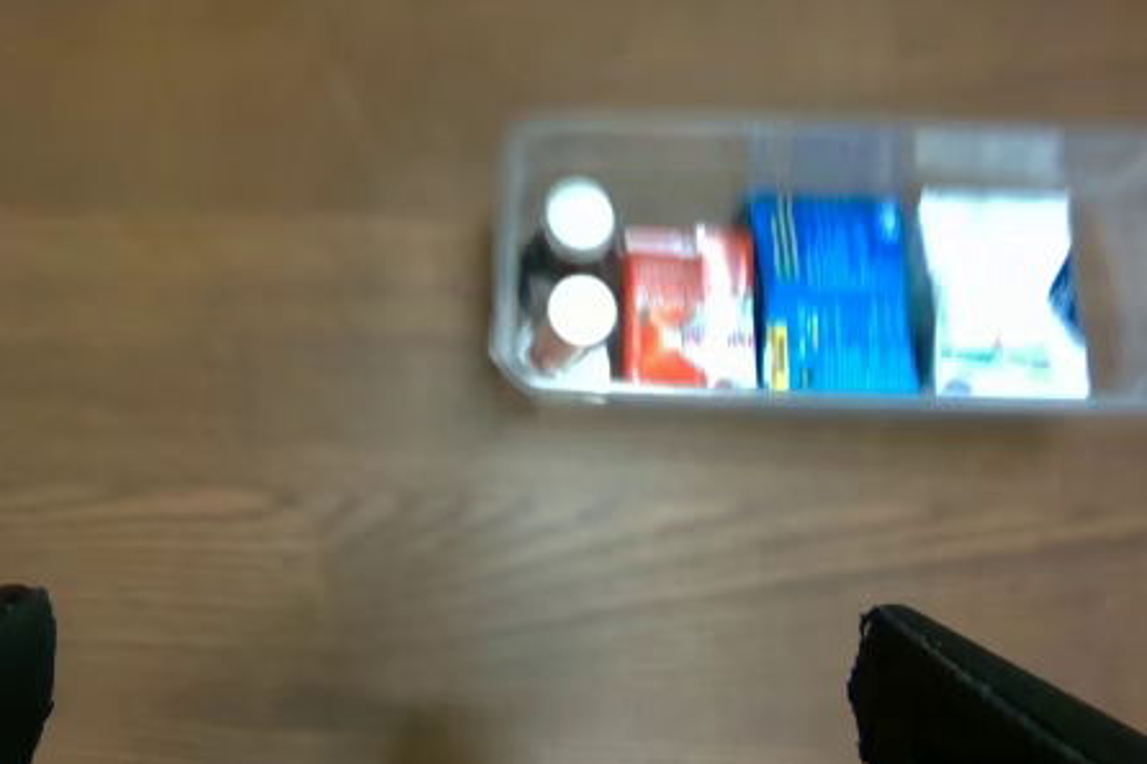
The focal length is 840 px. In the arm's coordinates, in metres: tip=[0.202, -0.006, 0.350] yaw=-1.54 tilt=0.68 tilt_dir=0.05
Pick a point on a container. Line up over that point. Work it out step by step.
Container: at (680, 165)
Spot straight below the gripper: (455, 555)
Offset right in the image ≈ 0.131 m
Offset up in the image ≈ 0.226 m
Image right, in the arm's axes = (cos(yaw), sin(yaw)) = (cos(-1.54), sin(-1.54)) = (0.031, -1.000)
Image up, in the arm's axes = (-sin(yaw), cos(yaw)) = (1.000, 0.031)
Move = offset right × image right + offset up × image up = 0.131 × (0.031, -1.000) + 0.226 × (1.000, 0.031) = (0.230, -0.124) m
Target = tip + move = (0.202, -0.006) + (0.230, -0.124) = (0.432, -0.130) m
Length of the move = √(0.230² + (-0.124)²) = 0.261 m
Lined up before moving (within 0.02 m)? 0.261 ≥ 0.02, so no
